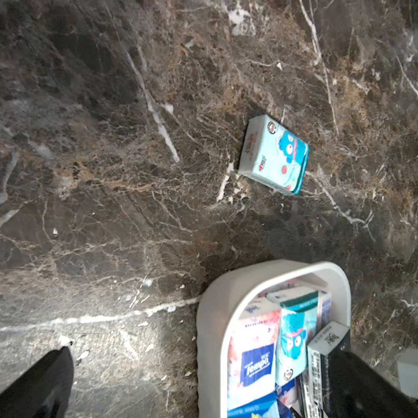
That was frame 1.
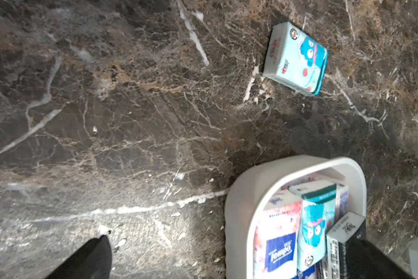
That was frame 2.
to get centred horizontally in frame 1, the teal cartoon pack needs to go left.
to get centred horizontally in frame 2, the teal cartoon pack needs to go left.
